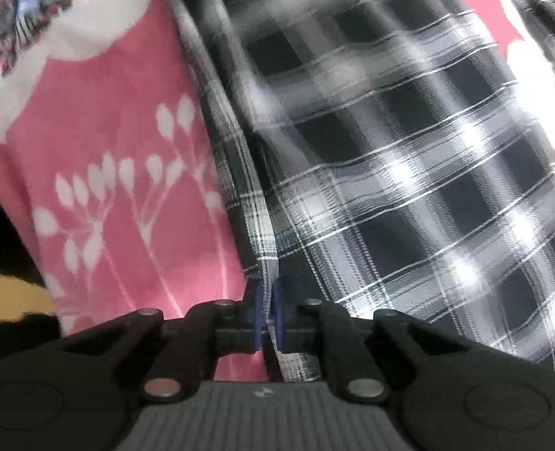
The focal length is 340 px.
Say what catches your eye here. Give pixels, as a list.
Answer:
- plaid trousers [420,160]

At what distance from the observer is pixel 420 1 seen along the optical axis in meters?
0.192

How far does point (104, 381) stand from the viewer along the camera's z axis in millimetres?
55

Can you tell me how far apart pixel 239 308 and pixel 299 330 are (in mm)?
20

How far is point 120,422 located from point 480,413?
0.061 m

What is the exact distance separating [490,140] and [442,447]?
0.632 ft

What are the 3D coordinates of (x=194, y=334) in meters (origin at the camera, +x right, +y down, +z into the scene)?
(-0.020, 0.026, 0.079)

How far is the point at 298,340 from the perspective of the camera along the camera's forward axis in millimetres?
93

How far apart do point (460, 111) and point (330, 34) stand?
9.2 centimetres

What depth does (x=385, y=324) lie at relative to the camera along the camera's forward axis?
85mm

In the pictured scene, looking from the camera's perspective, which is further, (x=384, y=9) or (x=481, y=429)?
(x=384, y=9)

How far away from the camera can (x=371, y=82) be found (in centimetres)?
18.4

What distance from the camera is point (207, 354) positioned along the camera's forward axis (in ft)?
0.243

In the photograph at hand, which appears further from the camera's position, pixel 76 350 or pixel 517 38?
pixel 517 38

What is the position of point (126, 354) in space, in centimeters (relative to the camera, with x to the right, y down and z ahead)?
(-3.2, 2.8, 6.6)

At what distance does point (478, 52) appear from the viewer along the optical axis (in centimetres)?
18.6

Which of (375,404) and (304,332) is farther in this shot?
(304,332)

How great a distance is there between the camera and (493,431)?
0.042 metres
